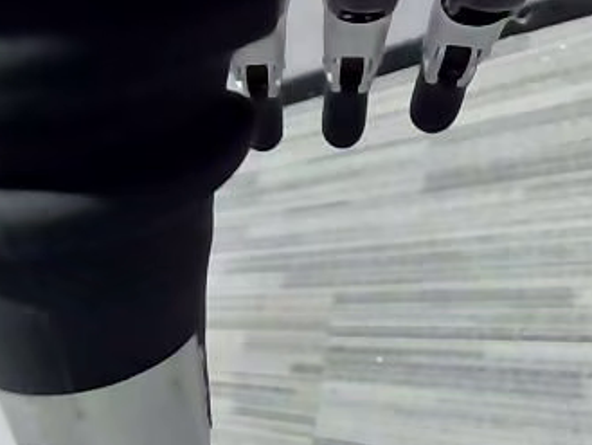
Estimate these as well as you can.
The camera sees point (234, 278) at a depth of 997 mm.
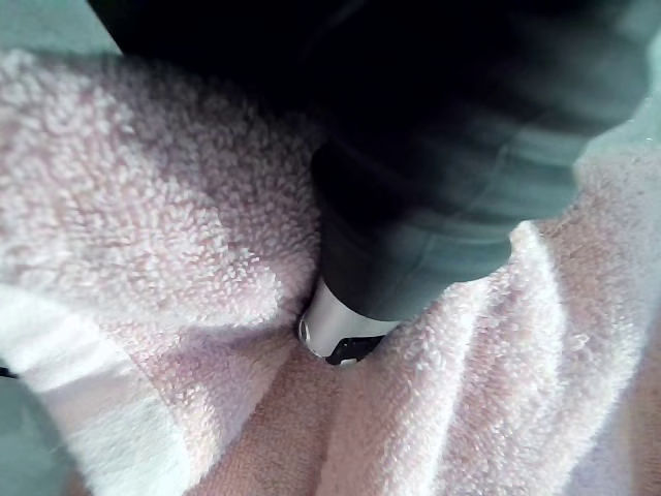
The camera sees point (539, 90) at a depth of 52 mm.
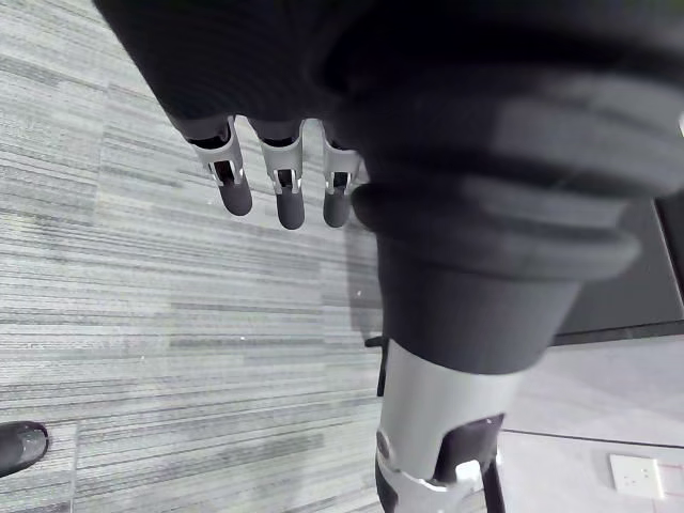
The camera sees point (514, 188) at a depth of 51 mm.
